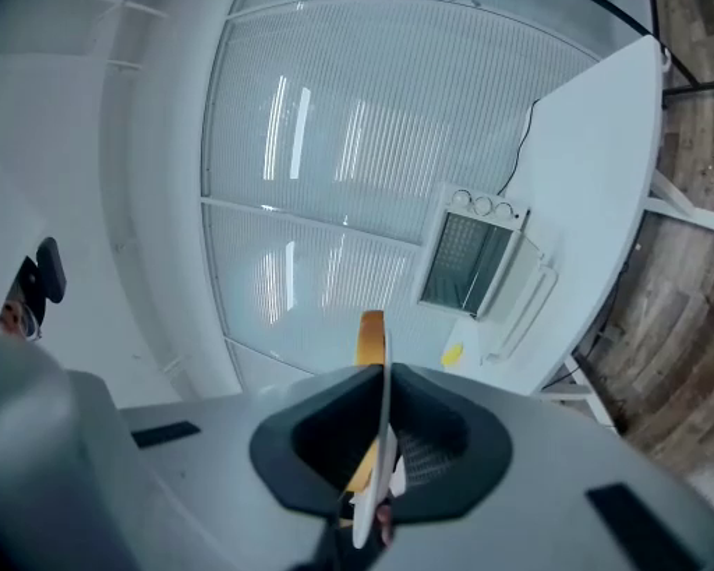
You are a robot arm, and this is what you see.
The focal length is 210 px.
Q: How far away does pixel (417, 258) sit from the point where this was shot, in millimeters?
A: Depth: 895mm.
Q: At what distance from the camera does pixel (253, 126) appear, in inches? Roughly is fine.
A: Looks like 33in.
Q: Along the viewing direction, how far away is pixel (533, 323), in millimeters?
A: It's about 380mm away.
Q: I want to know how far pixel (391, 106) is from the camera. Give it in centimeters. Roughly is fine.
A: 64cm from the camera.
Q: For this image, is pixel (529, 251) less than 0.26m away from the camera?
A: No.
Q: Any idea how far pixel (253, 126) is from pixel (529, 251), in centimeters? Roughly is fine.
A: I'd say 126cm.
